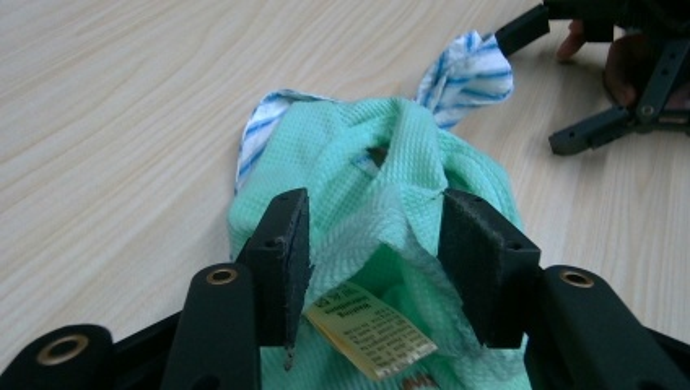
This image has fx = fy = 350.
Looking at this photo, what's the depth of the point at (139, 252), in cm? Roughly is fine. About 16 centimeters
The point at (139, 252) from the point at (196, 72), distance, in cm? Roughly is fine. About 12 centimeters
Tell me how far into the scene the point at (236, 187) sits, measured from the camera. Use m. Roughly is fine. About 0.18 meters
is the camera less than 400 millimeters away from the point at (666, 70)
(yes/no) Yes
